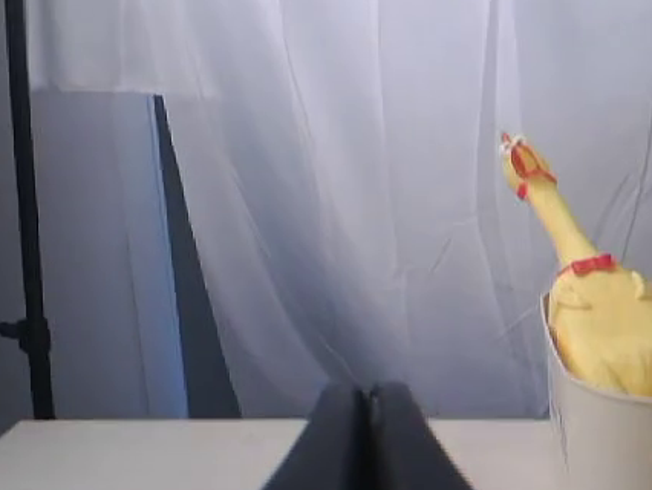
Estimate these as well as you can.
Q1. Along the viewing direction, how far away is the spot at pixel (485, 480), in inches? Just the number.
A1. 24.3

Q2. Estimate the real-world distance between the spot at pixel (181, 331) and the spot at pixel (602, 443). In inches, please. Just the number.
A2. 29.4

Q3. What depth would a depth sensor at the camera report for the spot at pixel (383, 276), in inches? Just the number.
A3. 34.6

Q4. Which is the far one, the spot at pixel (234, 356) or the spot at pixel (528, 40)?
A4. spot at pixel (234, 356)

